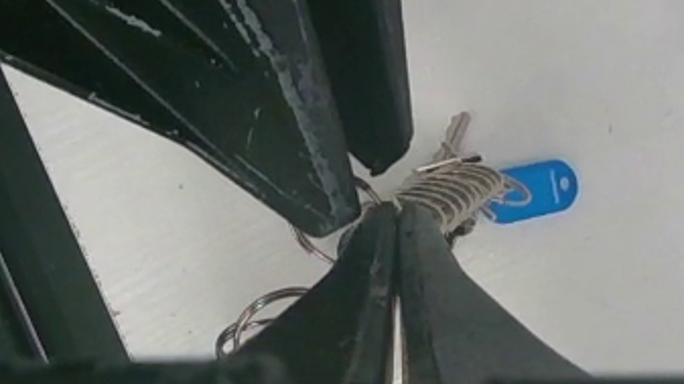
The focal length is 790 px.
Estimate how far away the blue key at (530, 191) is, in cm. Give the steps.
Physical size ≈ 2.2 cm
Endpoints: (525, 165), (536, 217)
Size in the image = √((536 − 525)² + (217 − 165)²) = 53 px
Distance from the camera = focal length × physical size / size in the image = 790 × 2.2 / 53 = 32.8 cm
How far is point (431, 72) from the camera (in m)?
0.34
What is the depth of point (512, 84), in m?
0.34
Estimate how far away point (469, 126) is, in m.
0.34
